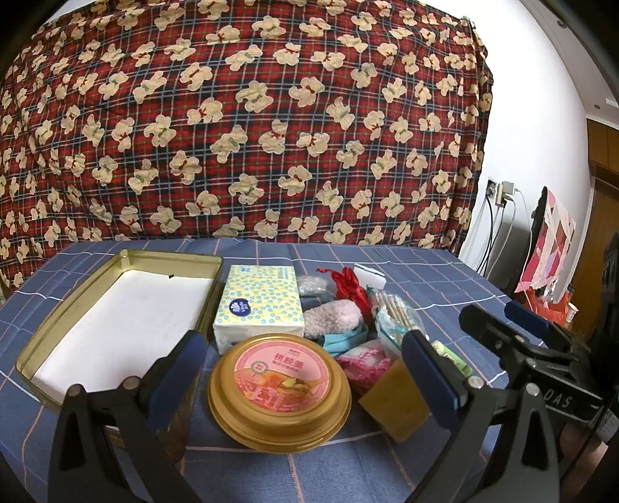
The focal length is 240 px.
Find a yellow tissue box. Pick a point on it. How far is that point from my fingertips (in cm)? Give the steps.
Where the fingertips would meet: at (302, 326), depth ≈ 13.1 cm
Yellow tissue box: at (259, 305), depth ≈ 24.5 cm
Ahead = object depth - fingertip depth = 24.5 - 13.1 = 11.4 cm
Right of the fingertips ≈ -4.6 cm
Down from the fingertips ≈ 0.8 cm
Distance = sqrt(ahead^2 + right^2 + down^2) = sqrt(11.4^2 + (-4.6)^2 + 0.8^2) = 12.3 cm
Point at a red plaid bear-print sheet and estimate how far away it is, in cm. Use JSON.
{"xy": [247, 115], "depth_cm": 40.3}
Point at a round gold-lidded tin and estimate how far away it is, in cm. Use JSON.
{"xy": [280, 391], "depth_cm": 15.5}
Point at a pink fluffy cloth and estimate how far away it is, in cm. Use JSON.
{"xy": [332, 315], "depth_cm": 23.6}
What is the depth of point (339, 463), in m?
0.14
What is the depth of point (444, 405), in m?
0.06
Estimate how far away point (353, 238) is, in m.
0.63
